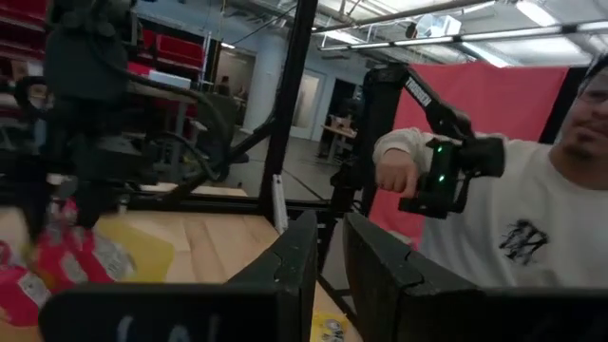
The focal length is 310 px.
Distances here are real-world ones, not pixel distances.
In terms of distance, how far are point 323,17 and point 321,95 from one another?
1.214 meters

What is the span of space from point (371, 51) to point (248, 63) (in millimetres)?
2021

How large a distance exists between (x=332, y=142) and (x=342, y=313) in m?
4.768

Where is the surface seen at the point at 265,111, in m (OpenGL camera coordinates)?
(-0.673, 1.034, -5.115)

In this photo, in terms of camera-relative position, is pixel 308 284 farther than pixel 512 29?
No

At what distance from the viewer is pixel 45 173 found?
11.27 inches

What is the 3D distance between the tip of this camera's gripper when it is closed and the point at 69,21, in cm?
28.1

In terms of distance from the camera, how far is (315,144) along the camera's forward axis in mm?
5130

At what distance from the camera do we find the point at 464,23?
3983 mm

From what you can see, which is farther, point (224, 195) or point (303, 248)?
point (224, 195)

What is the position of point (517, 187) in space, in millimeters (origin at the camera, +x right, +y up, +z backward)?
(398, -26, -574)

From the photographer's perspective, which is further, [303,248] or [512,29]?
[512,29]

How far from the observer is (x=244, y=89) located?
495.9 cm

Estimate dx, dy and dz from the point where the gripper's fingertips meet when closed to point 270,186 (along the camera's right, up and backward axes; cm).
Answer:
(-9.8, -1.2, -64.7)

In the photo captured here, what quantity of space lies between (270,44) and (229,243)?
4.916 meters

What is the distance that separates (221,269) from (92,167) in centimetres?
27.9

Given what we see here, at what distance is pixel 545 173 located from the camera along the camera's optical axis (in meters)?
0.554

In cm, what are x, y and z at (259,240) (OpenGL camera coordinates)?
(-9.5, -13.8, -63.6)

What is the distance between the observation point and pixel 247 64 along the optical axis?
4912mm

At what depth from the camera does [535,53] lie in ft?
12.618

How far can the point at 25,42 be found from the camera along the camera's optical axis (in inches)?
115.93

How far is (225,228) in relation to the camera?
652 millimetres

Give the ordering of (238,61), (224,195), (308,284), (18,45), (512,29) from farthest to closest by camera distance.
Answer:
(238,61) → (512,29) → (18,45) → (224,195) → (308,284)

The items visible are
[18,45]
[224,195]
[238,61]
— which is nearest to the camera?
[224,195]

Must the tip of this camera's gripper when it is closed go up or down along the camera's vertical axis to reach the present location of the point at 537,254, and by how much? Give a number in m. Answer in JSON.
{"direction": "down", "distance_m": 0.122}

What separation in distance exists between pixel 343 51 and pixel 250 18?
156.9 centimetres

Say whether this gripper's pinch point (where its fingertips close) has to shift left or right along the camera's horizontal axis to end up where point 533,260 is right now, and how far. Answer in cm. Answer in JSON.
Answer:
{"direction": "right", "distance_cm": 39.2}
